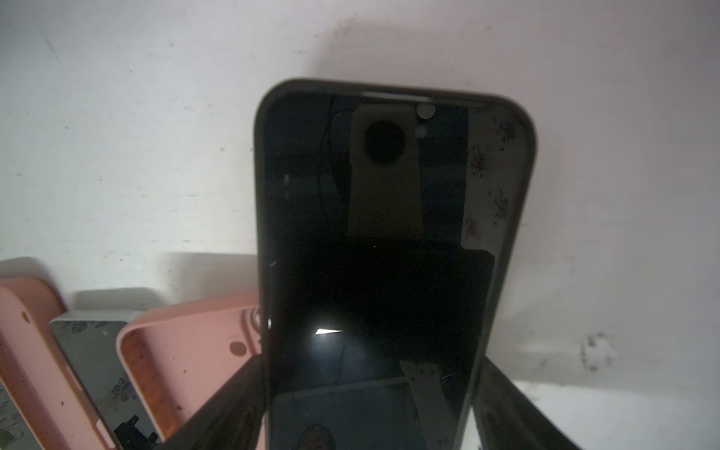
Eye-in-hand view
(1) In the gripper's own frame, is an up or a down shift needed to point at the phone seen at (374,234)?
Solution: Up.
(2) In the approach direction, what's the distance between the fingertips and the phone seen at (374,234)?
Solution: 0.6 cm.
